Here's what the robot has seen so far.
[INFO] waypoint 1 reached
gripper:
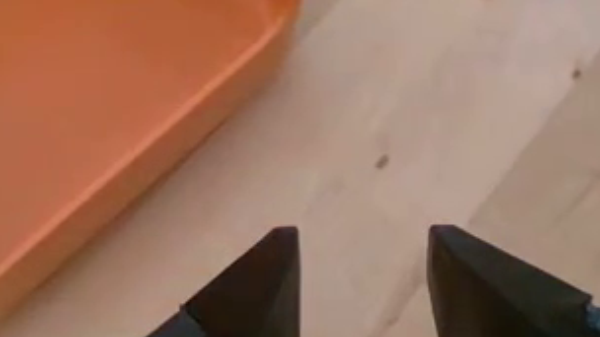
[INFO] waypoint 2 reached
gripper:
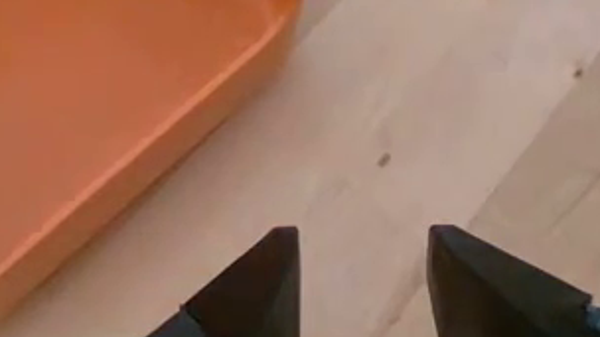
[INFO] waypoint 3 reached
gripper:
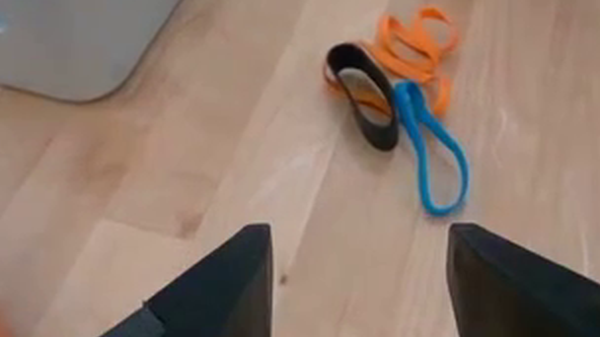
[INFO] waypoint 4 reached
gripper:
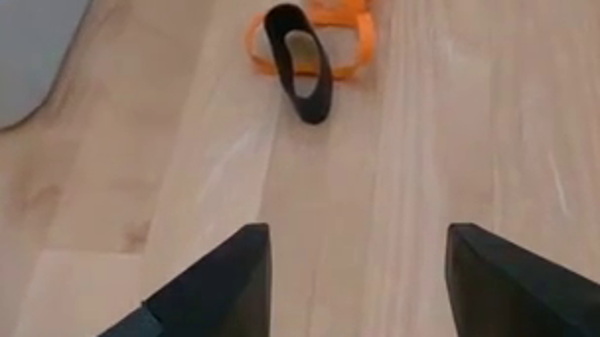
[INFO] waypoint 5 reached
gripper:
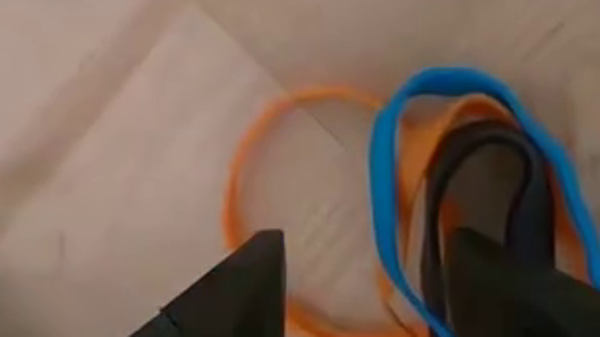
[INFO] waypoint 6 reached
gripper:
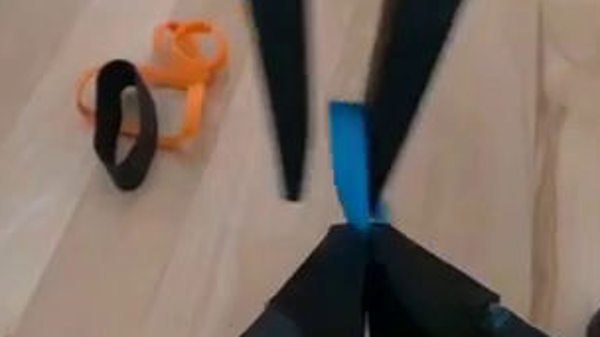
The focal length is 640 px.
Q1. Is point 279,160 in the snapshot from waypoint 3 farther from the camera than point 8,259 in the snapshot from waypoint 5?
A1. yep

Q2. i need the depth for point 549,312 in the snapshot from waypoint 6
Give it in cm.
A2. 24.2

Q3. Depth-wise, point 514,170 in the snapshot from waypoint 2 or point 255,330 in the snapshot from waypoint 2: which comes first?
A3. point 255,330 in the snapshot from waypoint 2

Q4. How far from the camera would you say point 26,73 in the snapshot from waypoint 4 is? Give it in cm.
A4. 30.2

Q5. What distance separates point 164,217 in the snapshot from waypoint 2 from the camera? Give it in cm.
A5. 23.1

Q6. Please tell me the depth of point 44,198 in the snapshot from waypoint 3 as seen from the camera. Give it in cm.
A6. 30.6

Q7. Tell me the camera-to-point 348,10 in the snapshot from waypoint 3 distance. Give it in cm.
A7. 37.1

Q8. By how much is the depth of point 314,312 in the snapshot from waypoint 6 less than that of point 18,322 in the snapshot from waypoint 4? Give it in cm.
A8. 18.7

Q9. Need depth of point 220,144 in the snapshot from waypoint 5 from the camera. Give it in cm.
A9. 14.8

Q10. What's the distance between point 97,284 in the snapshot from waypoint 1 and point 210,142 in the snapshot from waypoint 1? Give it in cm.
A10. 6.4

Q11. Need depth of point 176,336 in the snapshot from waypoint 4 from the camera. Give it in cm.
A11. 6.8

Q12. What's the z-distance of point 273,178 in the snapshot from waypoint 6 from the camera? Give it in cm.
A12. 27.6

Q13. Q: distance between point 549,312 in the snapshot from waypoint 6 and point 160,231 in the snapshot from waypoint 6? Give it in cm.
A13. 15.5

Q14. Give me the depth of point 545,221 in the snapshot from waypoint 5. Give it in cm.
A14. 12.1

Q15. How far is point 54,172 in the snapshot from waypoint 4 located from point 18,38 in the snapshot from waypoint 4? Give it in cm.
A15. 6.4

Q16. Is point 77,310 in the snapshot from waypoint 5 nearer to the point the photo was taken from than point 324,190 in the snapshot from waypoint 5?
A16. nope

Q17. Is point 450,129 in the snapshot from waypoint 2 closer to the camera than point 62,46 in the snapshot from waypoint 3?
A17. yep

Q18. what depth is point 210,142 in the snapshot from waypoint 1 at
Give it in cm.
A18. 24.0

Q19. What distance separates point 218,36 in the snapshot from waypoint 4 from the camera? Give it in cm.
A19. 32.4

